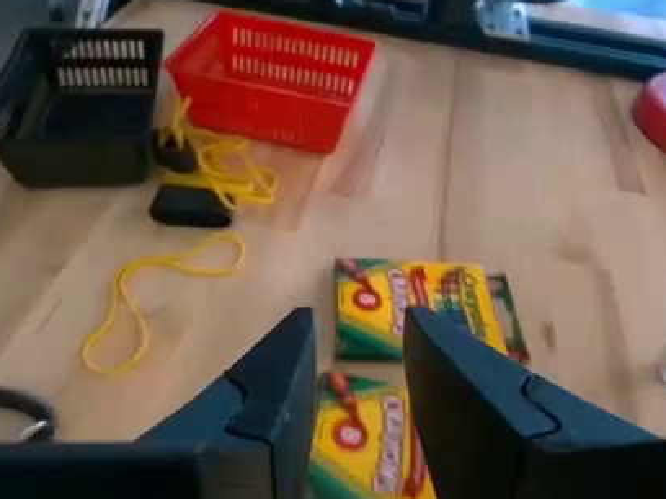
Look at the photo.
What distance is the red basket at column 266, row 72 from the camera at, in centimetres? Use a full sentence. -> From where the picture was taken, the red basket at column 266, row 72 is about 48.9 centimetres away.
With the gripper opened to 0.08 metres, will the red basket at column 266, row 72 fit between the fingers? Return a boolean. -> False
